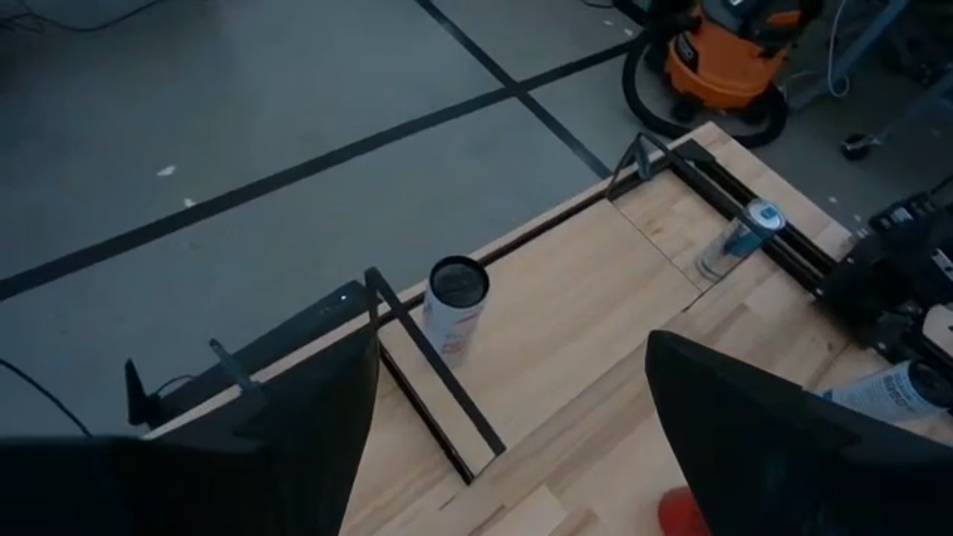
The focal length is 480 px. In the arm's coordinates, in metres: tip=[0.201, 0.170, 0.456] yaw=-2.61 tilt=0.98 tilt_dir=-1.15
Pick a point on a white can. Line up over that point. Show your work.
White can: pixel (457, 282)
Where the gripper would land: below the image
Error right in the image ≈ 0.012 m
Error up in the image ≈ 0.198 m
Image right, in the arm's axes = (cos(yaw), sin(yaw)) = (cos(-2.61), sin(-2.61)) = (-0.862, -0.507)
Image up, in the arm's axes = (-sin(yaw), cos(yaw)) = (0.507, -0.862)
Move = error right · image right + error up · image up = 0.012 · (-0.862, -0.507) + 0.198 · (0.507, -0.862) = (0.090, -0.177) m
Goal = tip + move = (0.201, 0.170) + (0.090, -0.177) = (0.291, -0.007) m
Distance to move = √(0.090² + (-0.177)²) = 0.199 m
Lined up before the move (within 0.02 m)? 0.199 ≥ 0.02, so no
